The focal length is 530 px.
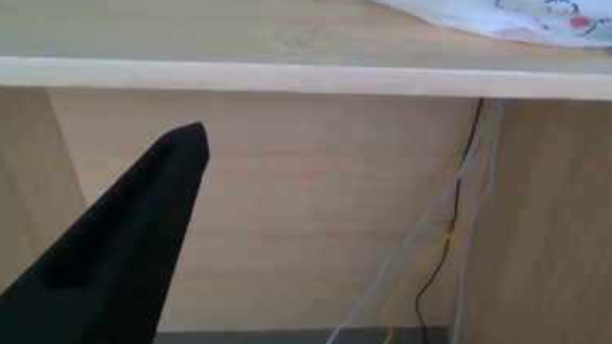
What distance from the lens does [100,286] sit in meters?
0.09

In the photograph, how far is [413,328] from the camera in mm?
1209

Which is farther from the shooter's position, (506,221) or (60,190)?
(60,190)

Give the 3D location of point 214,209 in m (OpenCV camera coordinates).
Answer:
(-0.170, 0.072, 1.032)

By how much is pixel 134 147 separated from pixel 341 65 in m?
0.69

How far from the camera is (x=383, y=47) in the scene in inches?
13.56

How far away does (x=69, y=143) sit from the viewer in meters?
0.94

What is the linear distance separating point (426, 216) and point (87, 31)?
76.7 cm

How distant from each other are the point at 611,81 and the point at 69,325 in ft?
1.14

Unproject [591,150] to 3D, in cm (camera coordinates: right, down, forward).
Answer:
(32.6, -2.4, 55.9)

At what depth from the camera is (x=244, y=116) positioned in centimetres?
89.2

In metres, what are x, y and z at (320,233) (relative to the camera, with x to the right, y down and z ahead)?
(0.032, 0.124, 1.061)

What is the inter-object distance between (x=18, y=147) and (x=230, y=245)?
1.402ft

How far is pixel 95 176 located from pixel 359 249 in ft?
1.69

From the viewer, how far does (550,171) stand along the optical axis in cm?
65.7

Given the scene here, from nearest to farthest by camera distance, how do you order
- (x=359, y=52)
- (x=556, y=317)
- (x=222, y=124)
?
(x=359, y=52) → (x=556, y=317) → (x=222, y=124)

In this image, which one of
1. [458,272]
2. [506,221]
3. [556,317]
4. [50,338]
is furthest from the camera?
[458,272]

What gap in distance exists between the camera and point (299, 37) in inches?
13.91

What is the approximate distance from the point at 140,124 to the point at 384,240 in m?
0.51

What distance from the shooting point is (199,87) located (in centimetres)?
33.5

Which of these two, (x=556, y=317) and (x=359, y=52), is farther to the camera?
(x=556, y=317)

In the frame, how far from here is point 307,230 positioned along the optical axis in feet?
3.46
